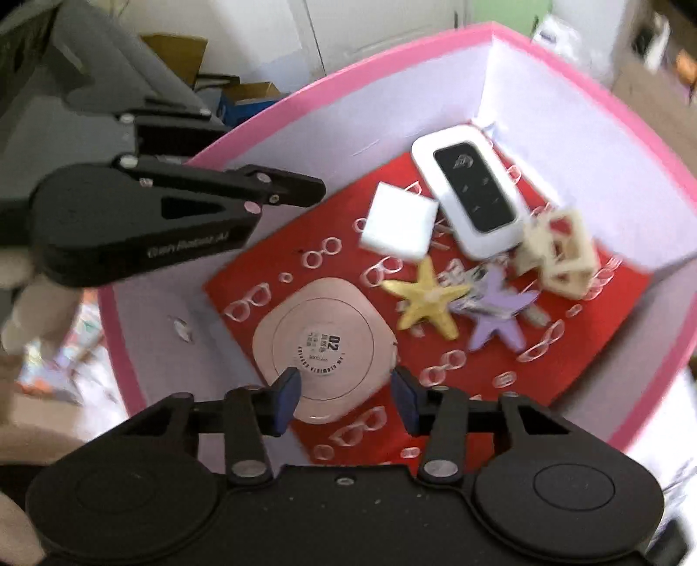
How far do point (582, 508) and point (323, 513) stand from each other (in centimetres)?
4.7

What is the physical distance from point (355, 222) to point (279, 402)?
0.467ft

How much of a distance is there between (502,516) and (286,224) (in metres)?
0.206

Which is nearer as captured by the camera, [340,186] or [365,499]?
[365,499]

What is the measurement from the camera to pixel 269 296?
20.2 centimetres

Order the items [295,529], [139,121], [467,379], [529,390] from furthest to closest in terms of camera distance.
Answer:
1. [467,379]
2. [529,390]
3. [139,121]
4. [295,529]

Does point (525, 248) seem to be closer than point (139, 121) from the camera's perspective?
No

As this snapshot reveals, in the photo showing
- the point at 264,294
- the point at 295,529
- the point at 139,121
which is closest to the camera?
the point at 295,529

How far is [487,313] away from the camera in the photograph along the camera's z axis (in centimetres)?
17.7

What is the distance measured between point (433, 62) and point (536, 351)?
0.187 meters

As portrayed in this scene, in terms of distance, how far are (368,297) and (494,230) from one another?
3.67 inches

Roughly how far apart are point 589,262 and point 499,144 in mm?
129

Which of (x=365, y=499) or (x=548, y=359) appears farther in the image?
(x=548, y=359)

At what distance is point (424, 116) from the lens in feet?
0.649

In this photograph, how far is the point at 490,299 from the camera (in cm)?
17.7

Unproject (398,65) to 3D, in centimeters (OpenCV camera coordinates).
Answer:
(3.2, -13.6, 14.8)

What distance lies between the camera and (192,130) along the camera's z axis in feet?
0.436

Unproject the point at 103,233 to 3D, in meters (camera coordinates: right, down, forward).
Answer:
(-0.068, -0.019, 0.072)

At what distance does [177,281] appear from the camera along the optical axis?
18.9cm

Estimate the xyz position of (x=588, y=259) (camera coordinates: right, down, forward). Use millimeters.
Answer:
(140, -24, 143)

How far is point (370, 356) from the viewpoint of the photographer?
181mm

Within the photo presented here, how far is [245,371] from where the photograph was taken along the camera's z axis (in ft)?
0.645

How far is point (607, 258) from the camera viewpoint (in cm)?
16.6
